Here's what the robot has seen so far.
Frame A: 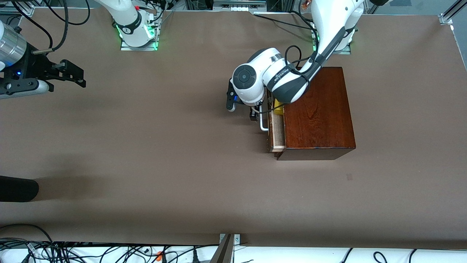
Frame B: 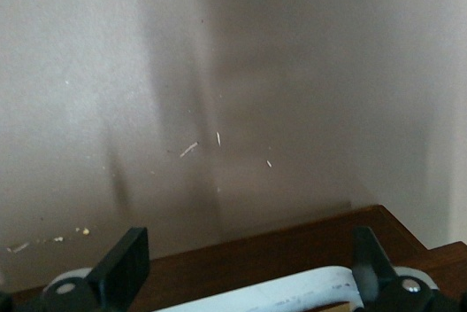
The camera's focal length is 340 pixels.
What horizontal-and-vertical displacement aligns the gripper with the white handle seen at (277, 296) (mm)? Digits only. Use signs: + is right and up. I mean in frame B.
+13, -11
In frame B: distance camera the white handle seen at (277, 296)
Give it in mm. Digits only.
137
